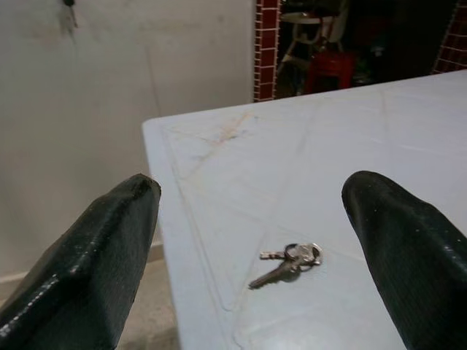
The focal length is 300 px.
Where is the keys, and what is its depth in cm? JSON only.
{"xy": [289, 262], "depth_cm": 24.4}
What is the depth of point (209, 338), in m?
0.195
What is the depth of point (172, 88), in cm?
86.2
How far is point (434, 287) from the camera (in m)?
0.062
